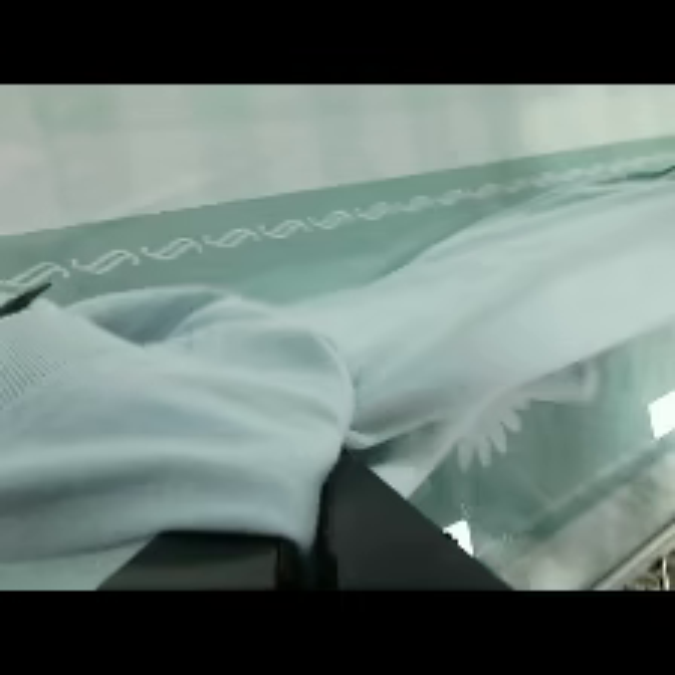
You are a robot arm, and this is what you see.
Work out which of the spot at (67,224) and the spot at (658,134) is closer to the camera. Format: JSON
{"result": "spot at (67,224)"}
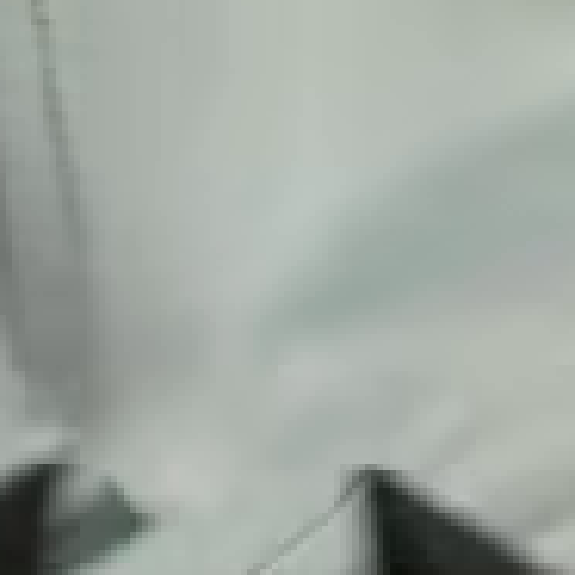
Work out which of the spot at (355,349) and the spot at (275,52) is closer to the camera. Format: JSON
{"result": "spot at (275,52)"}
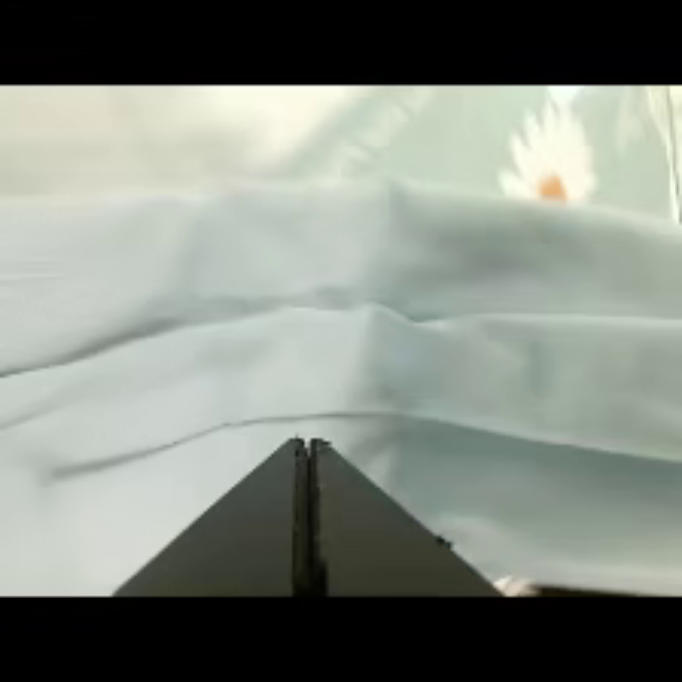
Work out which of the spot at (528,178) and the spot at (132,312) is closer to the camera. Format: JSON
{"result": "spot at (132,312)"}
